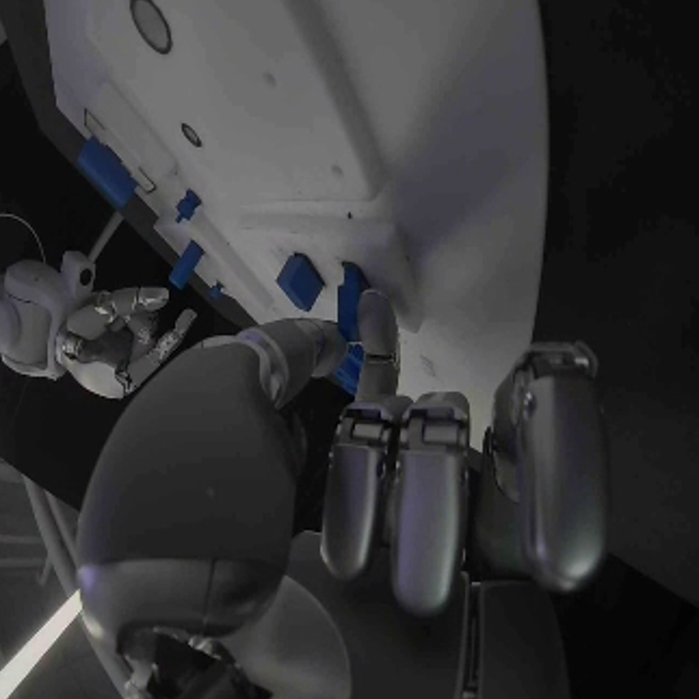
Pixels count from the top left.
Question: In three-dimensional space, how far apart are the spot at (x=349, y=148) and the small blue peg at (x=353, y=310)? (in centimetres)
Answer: 6.0

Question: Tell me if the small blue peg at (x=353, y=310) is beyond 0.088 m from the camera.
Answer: yes

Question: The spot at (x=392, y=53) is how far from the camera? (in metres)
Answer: 0.057

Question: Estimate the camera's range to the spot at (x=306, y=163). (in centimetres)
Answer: 9.3

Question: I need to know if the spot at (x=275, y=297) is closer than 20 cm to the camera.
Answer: no

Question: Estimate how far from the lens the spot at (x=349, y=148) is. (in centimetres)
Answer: 7.8

